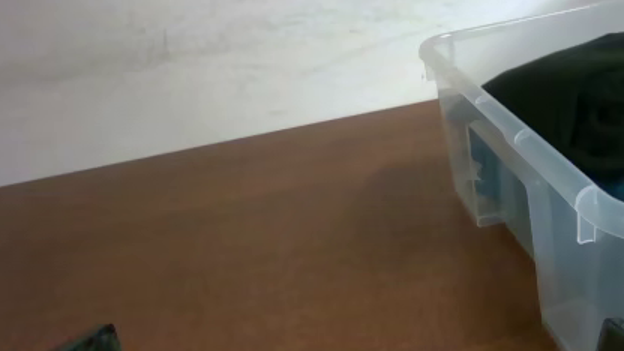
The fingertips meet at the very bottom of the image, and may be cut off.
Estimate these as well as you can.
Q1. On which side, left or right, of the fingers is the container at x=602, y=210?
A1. right

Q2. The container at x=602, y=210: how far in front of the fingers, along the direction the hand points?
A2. 0.091 meters

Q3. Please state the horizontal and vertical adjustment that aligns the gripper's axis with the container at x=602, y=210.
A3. right 0.092 meters, down 0.022 meters

